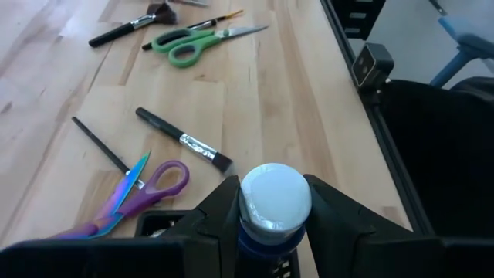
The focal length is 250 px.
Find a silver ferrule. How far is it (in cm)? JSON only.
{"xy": [187, 140], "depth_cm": 27.1}
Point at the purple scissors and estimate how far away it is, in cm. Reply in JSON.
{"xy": [119, 208], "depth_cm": 22.2}
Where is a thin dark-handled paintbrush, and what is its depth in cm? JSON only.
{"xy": [221, 162], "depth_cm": 25.7}
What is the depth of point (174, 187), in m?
0.235
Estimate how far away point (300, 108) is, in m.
0.322
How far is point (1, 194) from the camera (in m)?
0.233
